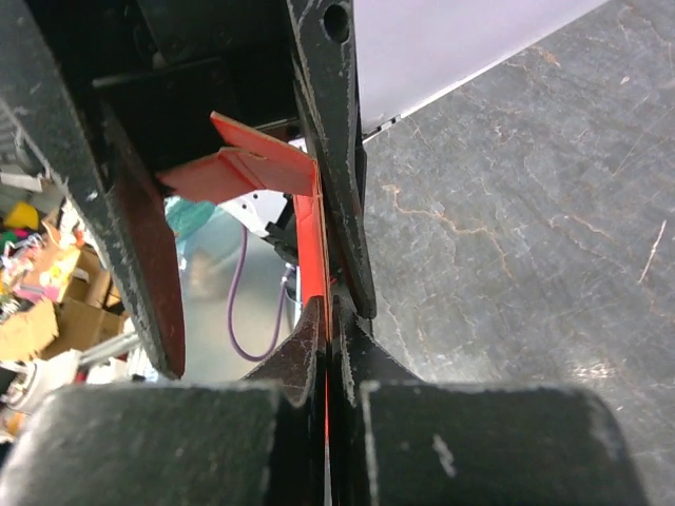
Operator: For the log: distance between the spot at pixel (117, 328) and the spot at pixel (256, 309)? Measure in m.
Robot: They're about 2.089 m apart.
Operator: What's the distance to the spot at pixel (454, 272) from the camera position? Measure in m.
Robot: The camera is 0.505 m from the spot at pixel (454, 272).
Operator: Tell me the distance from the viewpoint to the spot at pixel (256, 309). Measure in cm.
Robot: About 69.3 cm.
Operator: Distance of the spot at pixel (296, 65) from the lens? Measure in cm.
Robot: It's roughly 11.4 cm from the lens.
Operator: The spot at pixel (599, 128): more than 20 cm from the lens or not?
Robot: yes
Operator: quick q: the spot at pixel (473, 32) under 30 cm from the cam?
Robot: no
